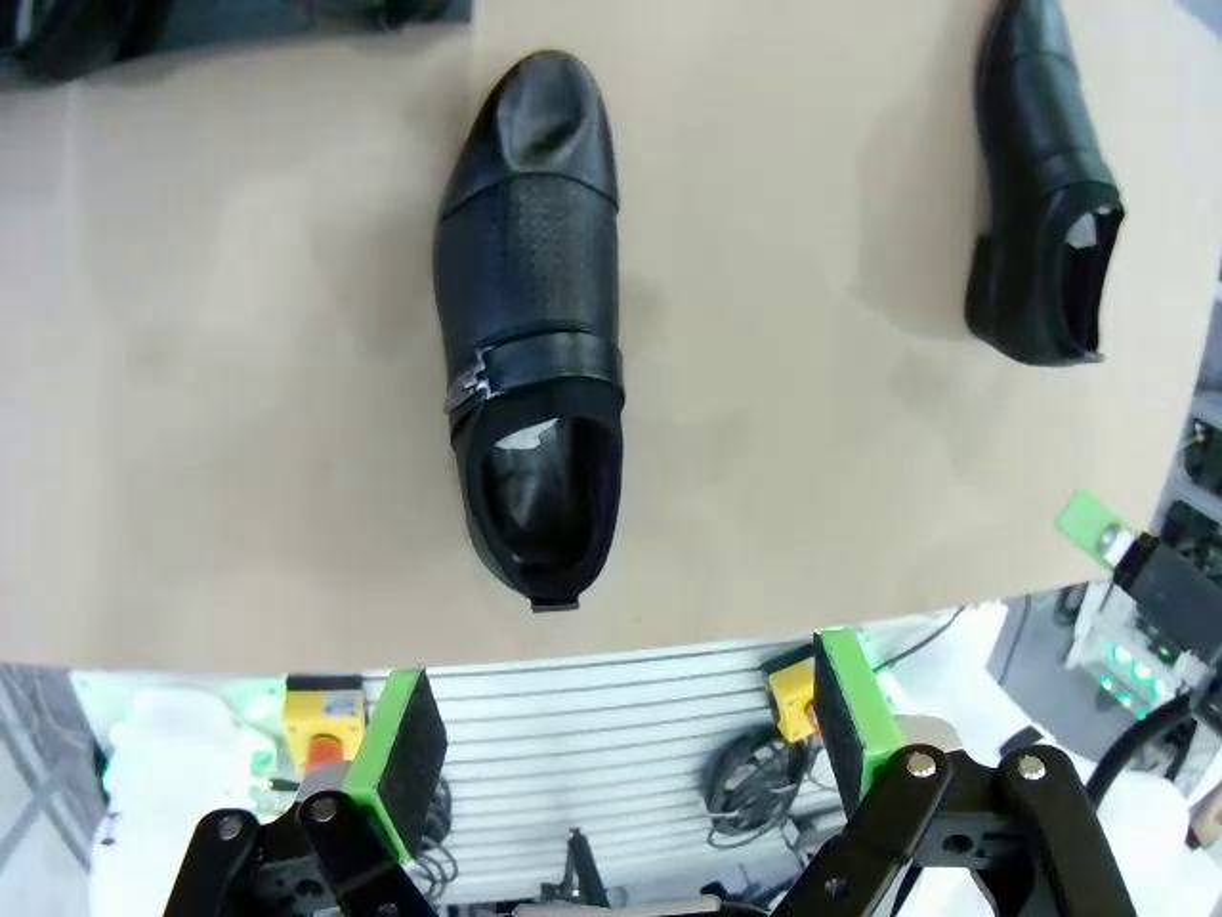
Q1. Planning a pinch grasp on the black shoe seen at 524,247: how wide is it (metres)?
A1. 0.08

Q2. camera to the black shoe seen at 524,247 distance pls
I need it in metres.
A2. 0.30

